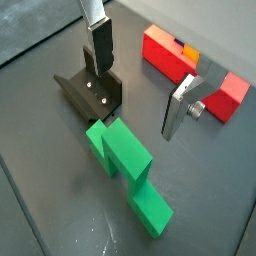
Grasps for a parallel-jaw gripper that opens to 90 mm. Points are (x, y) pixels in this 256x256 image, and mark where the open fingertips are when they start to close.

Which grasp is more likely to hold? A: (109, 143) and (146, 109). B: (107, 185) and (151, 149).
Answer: B

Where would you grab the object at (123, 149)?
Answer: [[105, 180], [144, 142]]

